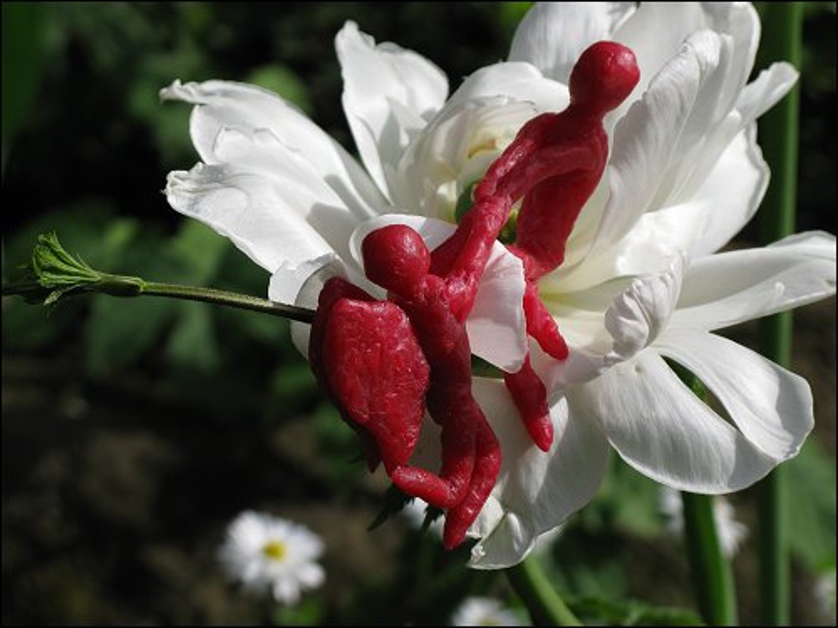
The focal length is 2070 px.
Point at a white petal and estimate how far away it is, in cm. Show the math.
Pixel: (280, 128)
Endpoints: (173, 84), (384, 201)
Apparent size = sqrt((384 - 173)^2 + (201 - 84)^2) = 241 px
Physical size ≈ 3.8 cm
Distance = focal length * physical size / apparent size = 2070 * 3.8 / 241 = 32.6 cm
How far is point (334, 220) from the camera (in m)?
0.312
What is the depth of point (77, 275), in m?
0.268
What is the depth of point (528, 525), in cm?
29.0
